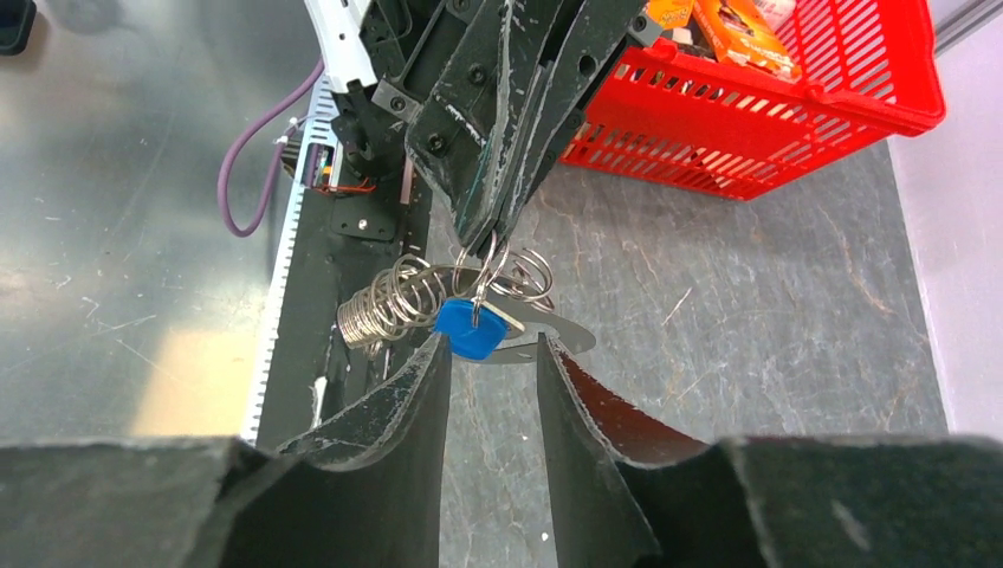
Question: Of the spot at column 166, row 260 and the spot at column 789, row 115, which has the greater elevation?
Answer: spot at column 789, row 115

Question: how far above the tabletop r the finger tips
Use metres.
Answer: 0.397

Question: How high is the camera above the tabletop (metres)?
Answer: 0.541

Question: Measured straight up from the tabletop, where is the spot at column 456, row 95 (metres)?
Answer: 0.377

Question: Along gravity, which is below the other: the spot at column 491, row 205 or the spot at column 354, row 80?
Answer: spot at column 354, row 80

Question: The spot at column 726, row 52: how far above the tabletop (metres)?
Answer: 0.173

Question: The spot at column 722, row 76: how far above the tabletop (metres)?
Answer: 0.235

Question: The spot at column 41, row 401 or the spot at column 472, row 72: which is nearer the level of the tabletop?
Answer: spot at column 41, row 401

